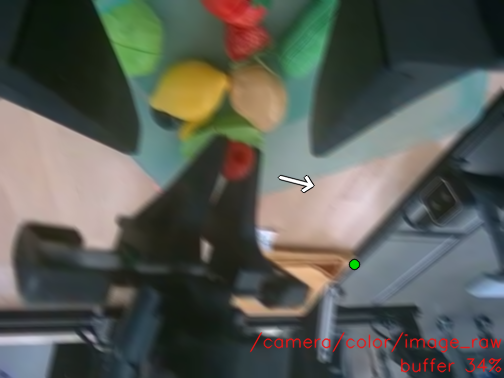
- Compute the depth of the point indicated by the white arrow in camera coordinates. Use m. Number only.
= 0.408
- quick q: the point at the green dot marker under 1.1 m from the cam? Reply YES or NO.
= YES.
